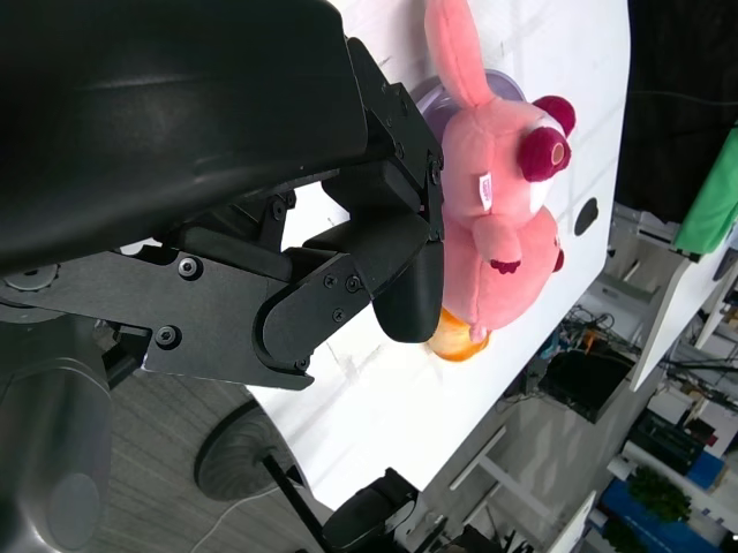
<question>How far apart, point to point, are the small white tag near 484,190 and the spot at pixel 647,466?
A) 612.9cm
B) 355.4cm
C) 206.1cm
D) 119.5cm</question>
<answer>A) 612.9cm</answer>
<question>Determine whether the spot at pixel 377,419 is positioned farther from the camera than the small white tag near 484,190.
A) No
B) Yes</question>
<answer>B) Yes</answer>
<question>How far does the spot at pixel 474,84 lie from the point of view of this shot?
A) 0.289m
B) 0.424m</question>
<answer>A) 0.289m</answer>
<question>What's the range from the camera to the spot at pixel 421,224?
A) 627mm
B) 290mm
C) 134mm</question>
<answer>C) 134mm</answer>
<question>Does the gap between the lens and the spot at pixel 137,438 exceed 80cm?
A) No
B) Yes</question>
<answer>B) Yes</answer>
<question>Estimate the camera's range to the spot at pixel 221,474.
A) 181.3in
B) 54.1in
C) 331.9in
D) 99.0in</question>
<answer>B) 54.1in</answer>
